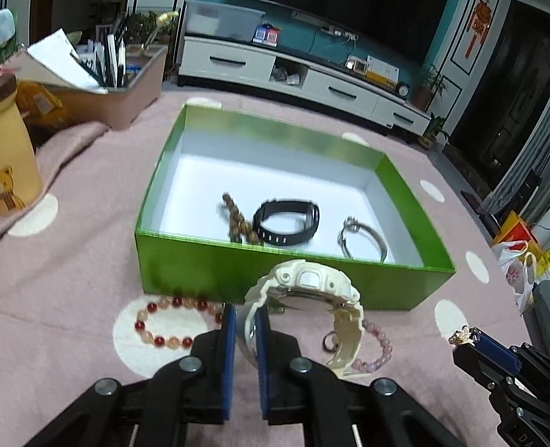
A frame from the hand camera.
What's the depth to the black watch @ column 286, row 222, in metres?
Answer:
approx. 0.300 metres
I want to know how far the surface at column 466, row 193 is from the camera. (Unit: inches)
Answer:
approx. 78.0 inches
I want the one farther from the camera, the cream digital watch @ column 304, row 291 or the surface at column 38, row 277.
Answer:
the surface at column 38, row 277
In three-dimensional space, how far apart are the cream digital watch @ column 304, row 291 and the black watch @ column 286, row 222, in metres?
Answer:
approx. 0.182 metres
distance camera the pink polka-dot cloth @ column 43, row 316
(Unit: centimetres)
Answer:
approx. 14.4 centimetres
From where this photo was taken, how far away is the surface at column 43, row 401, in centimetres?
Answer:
approx. 10.3 centimetres
